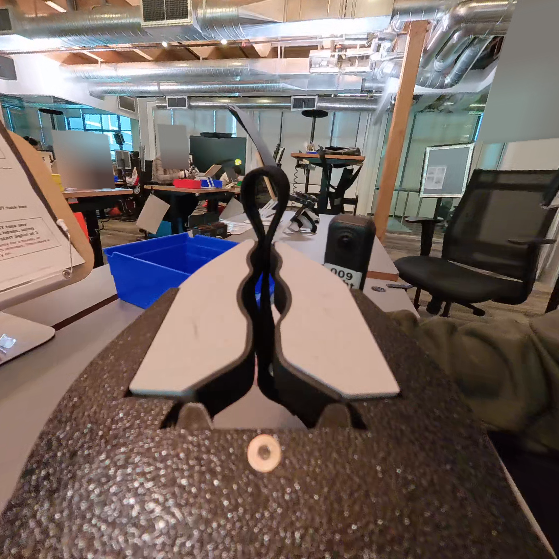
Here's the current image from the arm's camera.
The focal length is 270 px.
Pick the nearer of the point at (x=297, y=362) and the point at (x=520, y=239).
The point at (x=297, y=362).
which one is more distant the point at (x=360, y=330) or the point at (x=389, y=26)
The point at (x=389, y=26).
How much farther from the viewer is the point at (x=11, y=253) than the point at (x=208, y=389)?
248 millimetres.
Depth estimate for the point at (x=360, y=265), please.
276 millimetres.
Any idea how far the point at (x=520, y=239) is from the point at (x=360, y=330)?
1507 millimetres.
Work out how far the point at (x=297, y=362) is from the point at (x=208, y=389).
23 millimetres.
